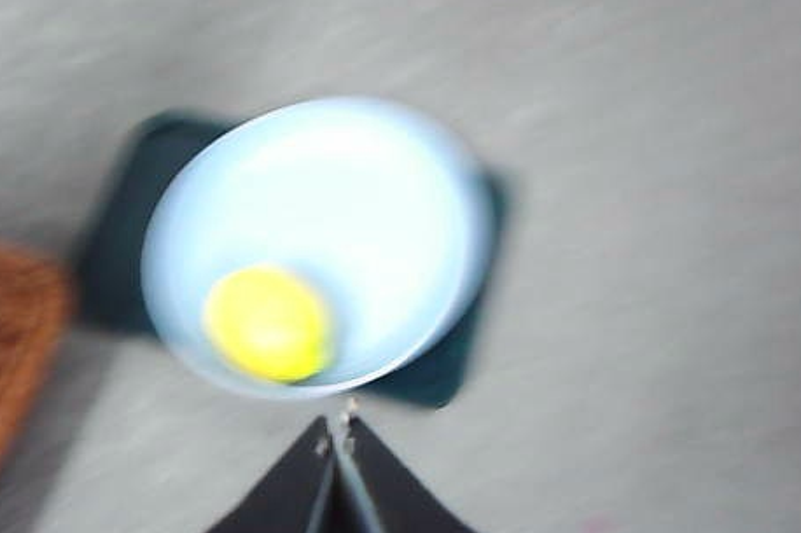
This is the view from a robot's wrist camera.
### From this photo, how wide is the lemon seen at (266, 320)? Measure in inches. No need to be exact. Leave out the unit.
3

